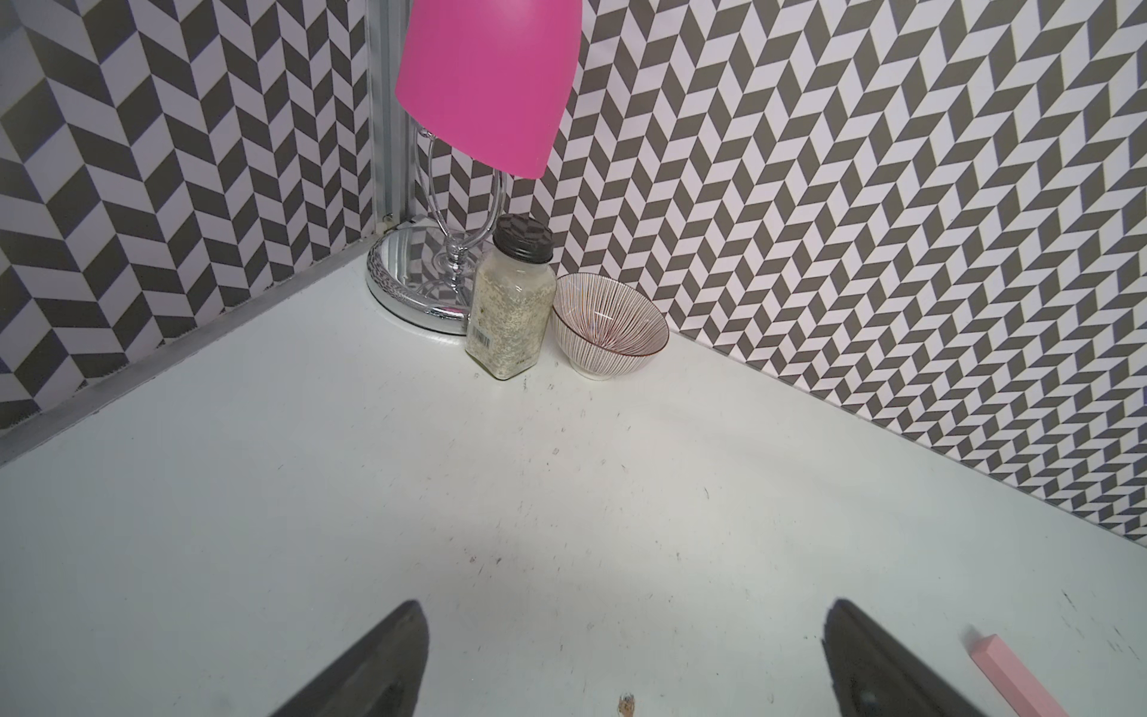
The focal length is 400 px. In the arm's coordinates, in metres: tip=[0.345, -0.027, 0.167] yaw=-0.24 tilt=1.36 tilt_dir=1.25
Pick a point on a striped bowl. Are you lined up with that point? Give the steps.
Striped bowl: pixel (607, 324)
Spot straight below the gripper: below the picture
Offset right in the picture ≈ 0.035 m
Offset up in the picture ≈ 0.319 m
Picture right, in the arm's axes = (cos(yaw), sin(yaw)) = (cos(-0.24), sin(-0.24)) = (0.971, -0.238)
Picture up, in the arm's axes = (-sin(yaw), cos(yaw)) = (0.238, 0.971)
Move = offset right × picture right + offset up × picture up = 0.035 × (0.971, -0.238) + 0.319 × (0.238, 0.971) = (0.110, 0.301) m
Target = tip + move = (0.345, -0.027) + (0.110, 0.301) = (0.455, 0.274) m
Length of the move = √(0.110² + 0.301²) = 0.320 m
Lined up (within 0.02 m)? 0.320 ≥ 0.02, so no
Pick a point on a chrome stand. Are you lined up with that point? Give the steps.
Chrome stand: pixel (420, 262)
Spot straight below the gripper: below the picture
Offset right in the picture ≈ -0.154 m
Offset up in the picture ≈ 0.333 m
Picture right, in the arm's axes = (cos(yaw), sin(yaw)) = (cos(-0.24), sin(-0.24)) = (0.971, -0.238)
Picture up, in the arm's axes = (-sin(yaw), cos(yaw)) = (0.238, 0.971)
Move = offset right × picture right + offset up × picture up = -0.154 × (0.971, -0.238) + 0.333 × (0.238, 0.971) = (-0.070, 0.360) m
Target = tip + move = (0.345, -0.027) + (-0.070, 0.360) = (0.275, 0.333) m
Length of the move = √((-0.070)² + 0.360²) = 0.367 m
Lined up (within 0.02 m)? 0.367 ≥ 0.02, so no
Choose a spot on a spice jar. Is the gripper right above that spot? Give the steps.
Spice jar: pixel (515, 285)
Spot straight below the gripper: below the picture
Offset right in the picture ≈ -0.055 m
Offset up in the picture ≈ 0.228 m
Picture right, in the arm's axes = (cos(yaw), sin(yaw)) = (cos(-0.24), sin(-0.24)) = (0.971, -0.238)
Picture up, in the arm's axes = (-sin(yaw), cos(yaw)) = (0.238, 0.971)
Move = offset right × picture right + offset up × picture up = -0.055 × (0.971, -0.238) + 0.228 × (0.238, 0.971) = (0.001, 0.234) m
Target = tip + move = (0.345, -0.027) + (0.001, 0.234) = (0.346, 0.207) m
Length of the move = √(0.001² + 0.234²) = 0.234 m
Lined up (within 0.02 m)? 0.234 ≥ 0.02, so no
